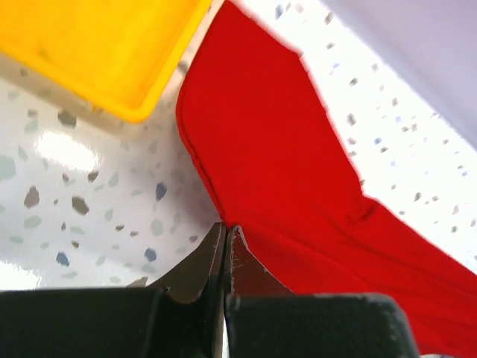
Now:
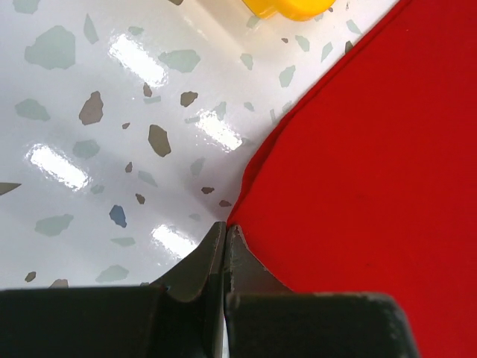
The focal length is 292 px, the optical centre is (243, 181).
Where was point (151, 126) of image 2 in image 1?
[73, 198]
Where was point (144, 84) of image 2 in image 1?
[63, 174]
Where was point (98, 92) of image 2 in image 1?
[34, 186]
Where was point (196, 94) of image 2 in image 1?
[97, 172]
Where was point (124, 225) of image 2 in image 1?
[67, 264]
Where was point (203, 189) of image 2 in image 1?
[117, 227]
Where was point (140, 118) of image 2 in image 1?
[64, 195]
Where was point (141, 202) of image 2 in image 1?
[77, 246]
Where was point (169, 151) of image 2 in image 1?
[88, 210]
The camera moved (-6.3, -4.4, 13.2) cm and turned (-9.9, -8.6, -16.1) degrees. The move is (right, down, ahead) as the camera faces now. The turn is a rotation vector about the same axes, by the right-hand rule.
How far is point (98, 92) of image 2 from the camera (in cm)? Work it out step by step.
In image 1: (34, 186)
Lens distortion: small
Corrected for the turn = (34, 186) rotated by (9.9, 8.6, 16.1) degrees = (102, 88)
Disparity in x = 102 - 98 = 4 px, too small to triangulate
Estimated depth ≈ 17.2 cm
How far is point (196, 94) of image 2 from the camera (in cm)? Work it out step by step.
In image 1: (97, 172)
Lens distortion: small
Corrected for the turn = (97, 172) rotated by (9.9, 8.6, 16.1) degrees = (159, 90)
Disparity in x = 159 - 196 = -37 px
Pixels from centre = 159 - 243 = -84 px
Depth = (focal length · move right - pixels from centre · move ahead) / disparity = (292 · (-6.3) - (-84) · 13.2) / (-37) = (-1839.6 - (-1108.8)) / (-37) = -730.8 / (-37) = 19.8 cm
